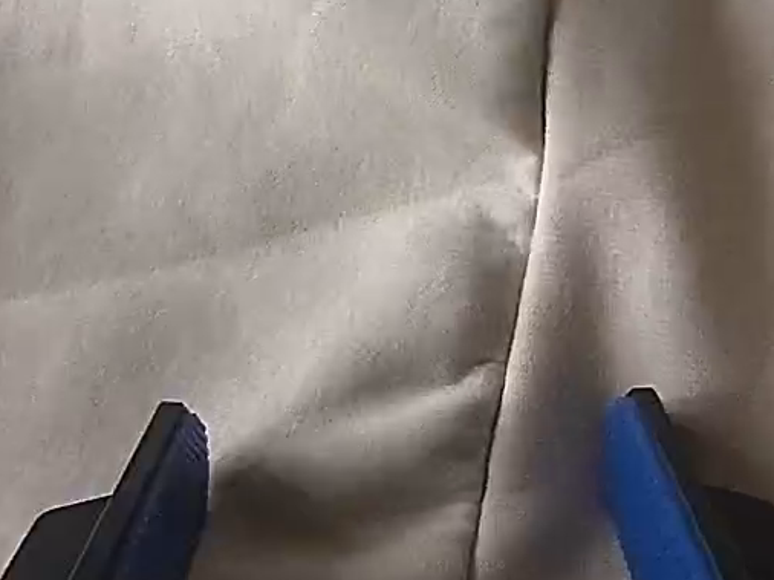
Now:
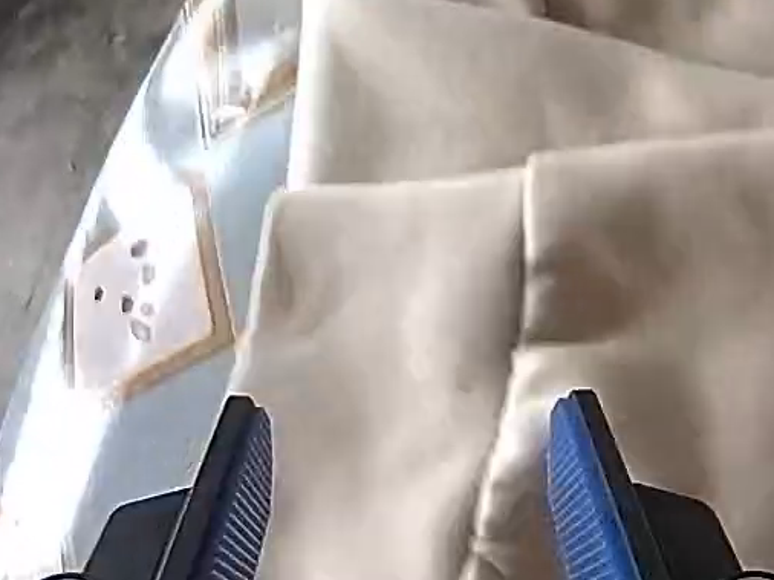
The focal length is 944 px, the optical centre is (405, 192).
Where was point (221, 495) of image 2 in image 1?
on the gripper
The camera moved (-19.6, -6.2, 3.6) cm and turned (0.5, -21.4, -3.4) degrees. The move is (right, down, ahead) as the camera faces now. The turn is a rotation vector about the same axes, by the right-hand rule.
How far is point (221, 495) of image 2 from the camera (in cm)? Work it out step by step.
Match in image 1: it moves with the camera, so can't triangulate
Depth ≈ 9.7 cm
